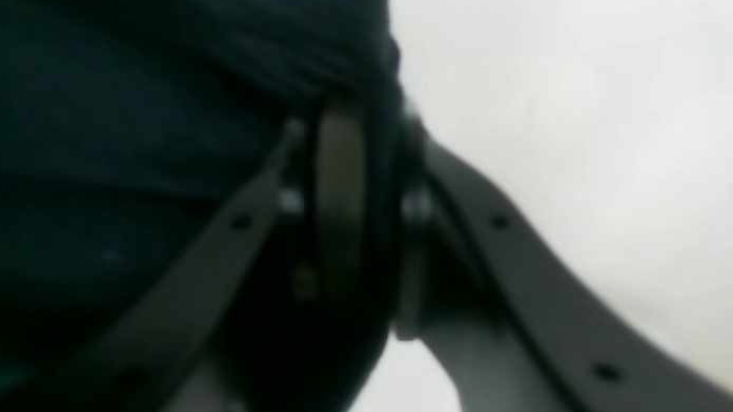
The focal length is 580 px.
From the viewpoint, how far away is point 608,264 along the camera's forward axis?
512 millimetres

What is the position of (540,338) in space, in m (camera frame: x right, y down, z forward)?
(0.019, 0.014, 0.063)

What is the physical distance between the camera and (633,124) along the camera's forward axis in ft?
1.380

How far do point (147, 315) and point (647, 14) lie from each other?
1.256 ft

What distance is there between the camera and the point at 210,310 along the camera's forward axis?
69 mm

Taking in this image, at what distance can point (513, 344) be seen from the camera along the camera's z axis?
0.222 ft

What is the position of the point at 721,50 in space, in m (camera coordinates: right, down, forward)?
(0.233, -0.102, 0.368)

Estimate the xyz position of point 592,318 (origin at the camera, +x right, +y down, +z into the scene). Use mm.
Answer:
(26, 13, 66)

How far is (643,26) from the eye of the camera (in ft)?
1.204

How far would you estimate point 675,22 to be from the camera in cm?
36.2

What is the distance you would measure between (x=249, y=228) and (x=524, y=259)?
0.039 m

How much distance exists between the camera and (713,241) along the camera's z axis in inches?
18.89

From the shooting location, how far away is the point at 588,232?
493 millimetres

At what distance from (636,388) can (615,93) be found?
1.287 feet

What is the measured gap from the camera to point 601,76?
398 mm
